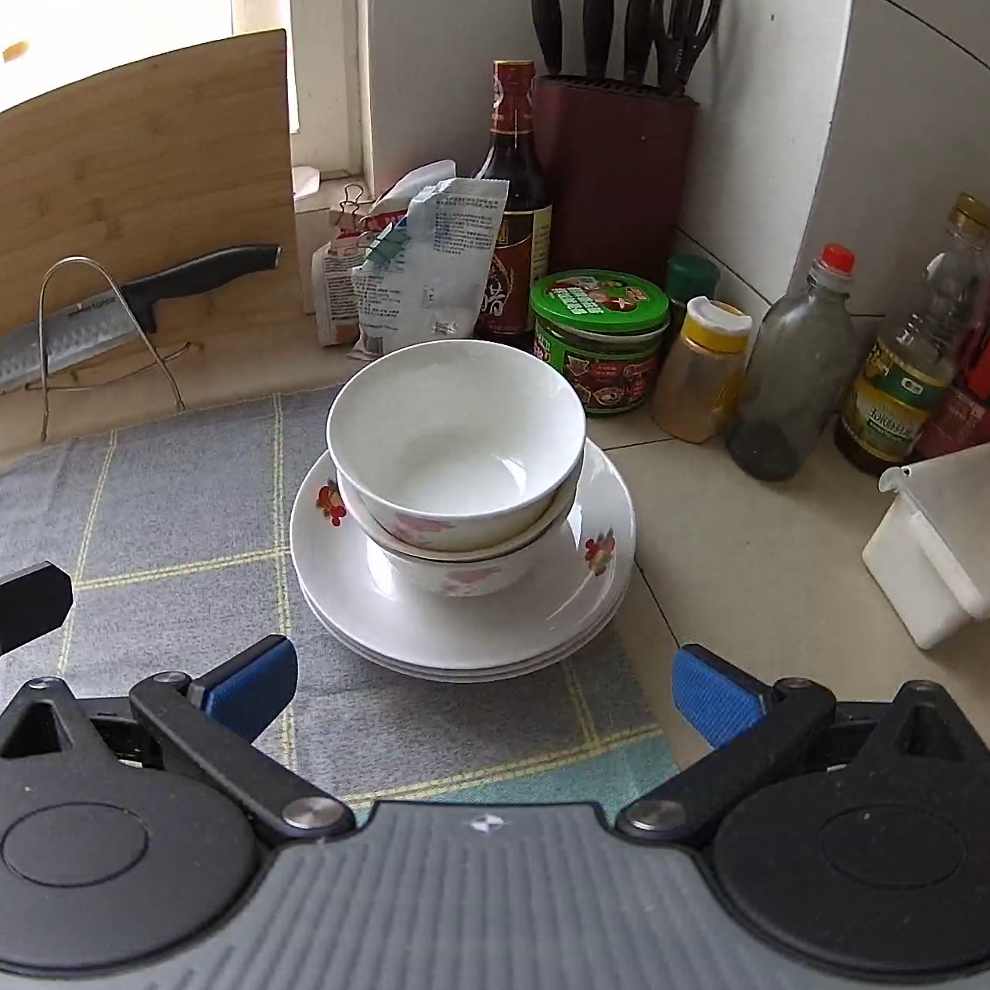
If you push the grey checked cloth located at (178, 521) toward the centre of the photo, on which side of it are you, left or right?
left

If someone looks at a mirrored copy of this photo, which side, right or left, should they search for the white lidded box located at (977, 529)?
left

